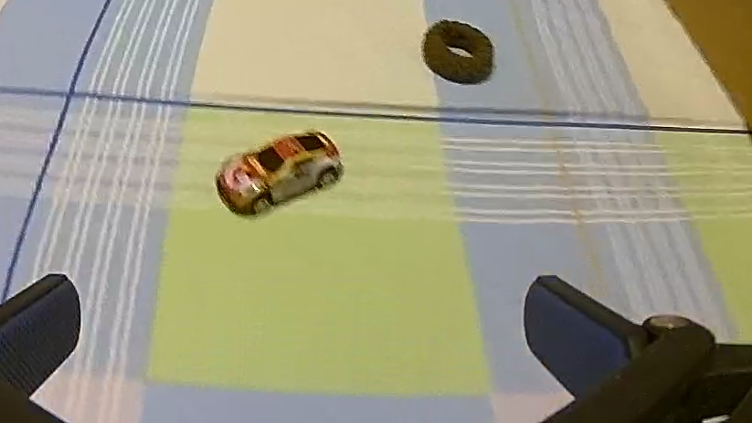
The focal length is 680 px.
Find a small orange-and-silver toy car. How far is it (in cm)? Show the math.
Location: (280, 170)
Edge pixels: (220, 197), (337, 147)
Span in pixels = sqrt((337 - 220)^2 + (197 - 147)^2) = 127 px
Physical span: about 6.4 cm
Distance from the camera = focal length * physical span / span in pixels = 680 * 6.4 / 127 = 34.3 cm
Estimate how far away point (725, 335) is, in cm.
29.1
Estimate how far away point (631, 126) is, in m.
0.400
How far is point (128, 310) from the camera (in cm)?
28.9
